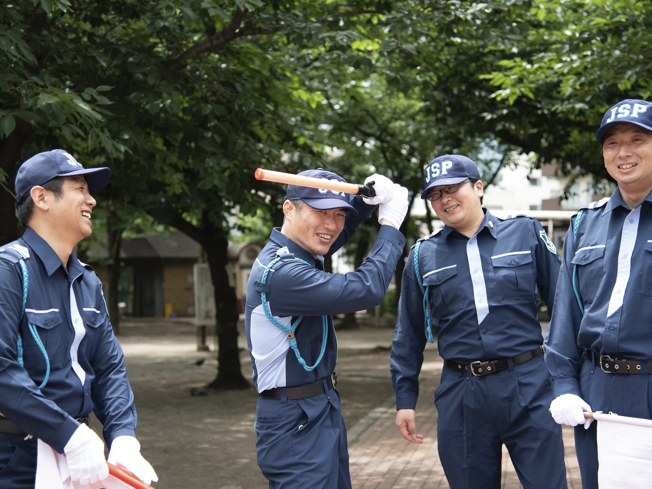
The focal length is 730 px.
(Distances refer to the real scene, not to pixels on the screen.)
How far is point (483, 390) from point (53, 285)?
2.08 m

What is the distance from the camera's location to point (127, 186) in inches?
317

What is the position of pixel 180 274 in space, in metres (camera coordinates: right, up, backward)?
(-7.52, -1.54, -37.95)

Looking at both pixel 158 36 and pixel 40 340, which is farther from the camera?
pixel 158 36

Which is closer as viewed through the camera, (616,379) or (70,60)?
(616,379)

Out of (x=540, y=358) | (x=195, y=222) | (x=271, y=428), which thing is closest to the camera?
(x=271, y=428)

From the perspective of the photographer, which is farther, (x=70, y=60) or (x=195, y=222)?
(x=195, y=222)

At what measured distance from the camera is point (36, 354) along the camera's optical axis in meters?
2.53

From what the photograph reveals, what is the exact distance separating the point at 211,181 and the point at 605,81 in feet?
16.8

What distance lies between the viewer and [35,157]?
2.75 m

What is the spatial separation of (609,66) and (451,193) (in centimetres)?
607

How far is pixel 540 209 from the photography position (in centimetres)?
4746

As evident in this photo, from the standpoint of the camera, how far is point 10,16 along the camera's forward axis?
5.57 m

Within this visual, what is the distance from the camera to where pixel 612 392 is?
2.86m

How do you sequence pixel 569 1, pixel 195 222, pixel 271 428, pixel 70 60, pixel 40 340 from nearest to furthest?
pixel 40 340 → pixel 271 428 → pixel 70 60 → pixel 569 1 → pixel 195 222

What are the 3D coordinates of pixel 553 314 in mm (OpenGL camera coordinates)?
(987, -302, -3188)

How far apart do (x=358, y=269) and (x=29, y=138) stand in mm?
5714

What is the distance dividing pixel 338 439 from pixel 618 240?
1.41 metres

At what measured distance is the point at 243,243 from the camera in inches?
1411

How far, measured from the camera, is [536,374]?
3592 mm

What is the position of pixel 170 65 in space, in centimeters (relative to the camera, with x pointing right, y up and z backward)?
(-153, 176, -721)

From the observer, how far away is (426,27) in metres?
7.46

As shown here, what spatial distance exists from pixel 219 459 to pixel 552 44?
314 inches
